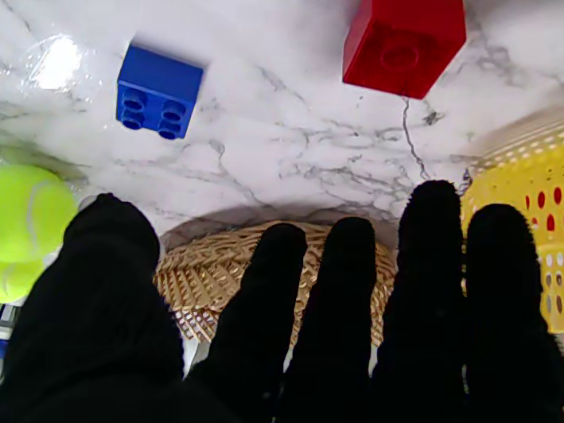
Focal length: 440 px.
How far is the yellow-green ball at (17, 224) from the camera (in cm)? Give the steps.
Real span: about 6.1 cm
Edge pixels: (17, 165), (17, 261)
Span in pixels = 261 - 165 = 96 px
Distance from the camera = focal length * real span / span in pixels = 440 * 6.1 / 96 = 28.0 cm
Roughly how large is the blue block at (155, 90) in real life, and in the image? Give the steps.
Real span: about 3.4 cm
Edge pixels: (144, 127), (167, 56)
Span in pixels = sqrt((167 - 144)^2 + (127 - 56)^2) = 75 px
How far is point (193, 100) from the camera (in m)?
0.184
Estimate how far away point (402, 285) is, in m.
0.117
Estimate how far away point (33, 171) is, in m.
0.280
